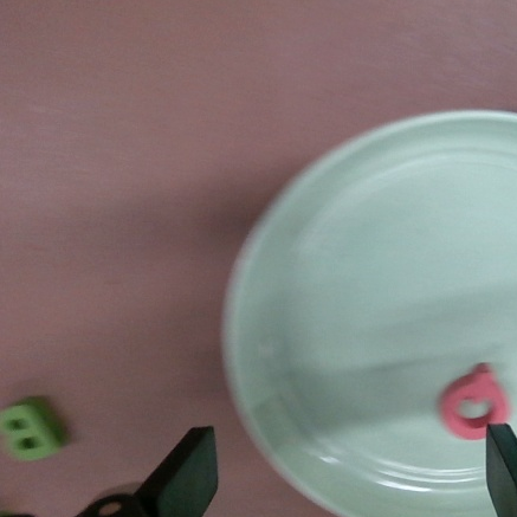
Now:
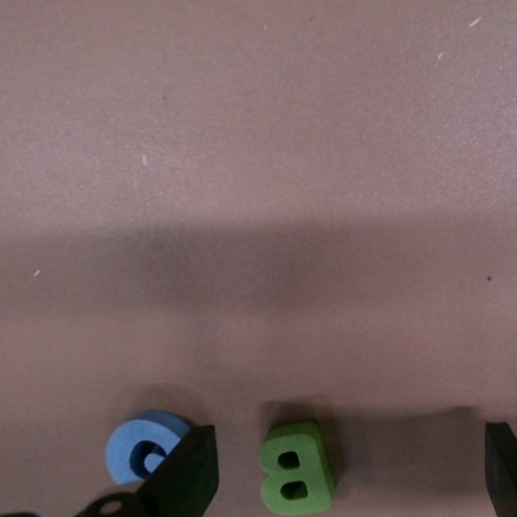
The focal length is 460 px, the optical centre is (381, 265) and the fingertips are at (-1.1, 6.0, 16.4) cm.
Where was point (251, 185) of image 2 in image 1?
out of view
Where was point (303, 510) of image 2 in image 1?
[38, 455]
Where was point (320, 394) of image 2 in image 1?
[39, 375]
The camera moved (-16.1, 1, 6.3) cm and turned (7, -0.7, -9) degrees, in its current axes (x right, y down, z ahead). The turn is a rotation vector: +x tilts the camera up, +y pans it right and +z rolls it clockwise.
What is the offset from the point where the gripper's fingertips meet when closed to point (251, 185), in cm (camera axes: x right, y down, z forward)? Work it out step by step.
Match in image 1: out of view, so can't triangulate
Estimated depth ≈ 15.4 cm
Right of the camera = (x - centre x) × depth / focal length = (251 - 381) × 15.4 / 460 = -4.4 cm
Down from the camera = (y - centre y) × depth / focal length = (185 - 265) × 15.4 / 460 = -2.7 cm
Offset = (right, down, depth) - fingertips = (-4.4, -2.7, 15.4) - (-1.1, 6.0, 16.4) = (-3.3, -8.7, -1.0) cm
Between the fingers? no
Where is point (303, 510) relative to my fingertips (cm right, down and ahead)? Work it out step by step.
Match in image 1: (38, 455)
Lens distortion: small
Without the rotation = (38, 455) rotated by (-7, 0.7, 9) degrees = (-2, 462)
Parallax in x = -2 - 303 = -305 px
Pixels from centre = -2 - 381 = -383 px
Depth = (focal length × move right - pixels from centre × move ahead) / parallax = (460 × (-16.1) - (-383) × 6.3) / (-305) = (-7406 - (-2412.9)) / (-305) = -4993.1 / (-305) = 16.4 cm
Right of the camera = (x - centre x) × depth / focal length = (303 - 381) × 16.4 / 460 = -2.8 cm
Down from the camera = (y - centre y) × depth / focal length = (510 - 265) × 16.4 / 460 = 8.7 cm
Offset = (right, down, depth) - fingertips = (-2.8, 8.7, 16.4) - (-1.1, 6.0, 16.4) = (-1.7, 2.7, 0.0) cm
Between the fingers? no
